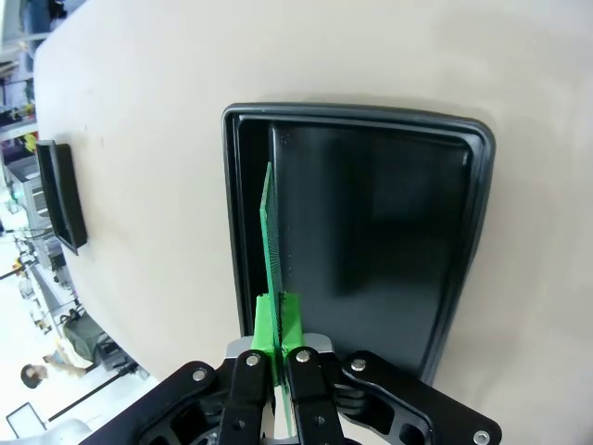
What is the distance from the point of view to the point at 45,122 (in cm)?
47.1

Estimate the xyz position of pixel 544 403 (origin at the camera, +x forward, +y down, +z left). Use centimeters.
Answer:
(14.7, 10.7, -15.2)

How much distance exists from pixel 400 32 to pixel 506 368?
19.0 centimetres

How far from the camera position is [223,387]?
93 mm

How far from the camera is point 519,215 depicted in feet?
0.437

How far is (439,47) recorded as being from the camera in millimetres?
128

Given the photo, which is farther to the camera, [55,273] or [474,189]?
[55,273]

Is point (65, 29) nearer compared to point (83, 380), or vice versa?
point (65, 29)

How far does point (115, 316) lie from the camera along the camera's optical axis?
518 millimetres

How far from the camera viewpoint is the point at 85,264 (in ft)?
1.730

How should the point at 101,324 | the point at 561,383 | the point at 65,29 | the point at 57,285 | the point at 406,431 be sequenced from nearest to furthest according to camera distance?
the point at 406,431, the point at 561,383, the point at 65,29, the point at 101,324, the point at 57,285

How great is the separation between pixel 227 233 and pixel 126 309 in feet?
1.051

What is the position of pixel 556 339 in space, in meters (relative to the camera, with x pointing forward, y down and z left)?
(0.135, 0.059, -0.138)

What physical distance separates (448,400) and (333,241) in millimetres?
125

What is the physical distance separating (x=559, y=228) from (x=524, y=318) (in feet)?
0.171

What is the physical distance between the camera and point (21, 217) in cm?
163.4

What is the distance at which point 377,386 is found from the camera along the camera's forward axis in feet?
0.301

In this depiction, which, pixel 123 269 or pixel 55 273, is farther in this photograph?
pixel 55 273

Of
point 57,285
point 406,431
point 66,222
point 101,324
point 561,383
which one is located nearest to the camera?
point 406,431

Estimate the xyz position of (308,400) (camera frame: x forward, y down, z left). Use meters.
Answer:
(0.085, 0.047, -0.003)

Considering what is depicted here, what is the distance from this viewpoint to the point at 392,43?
0.139 meters

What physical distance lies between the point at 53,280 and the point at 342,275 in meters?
2.829

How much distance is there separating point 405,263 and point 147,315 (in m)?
0.370
